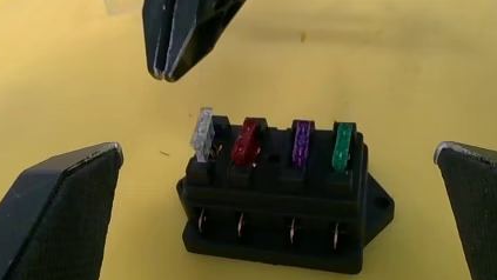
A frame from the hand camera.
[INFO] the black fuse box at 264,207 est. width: 0.050 m
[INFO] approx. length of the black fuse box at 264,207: 0.077 m
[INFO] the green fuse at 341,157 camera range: 0.150 m
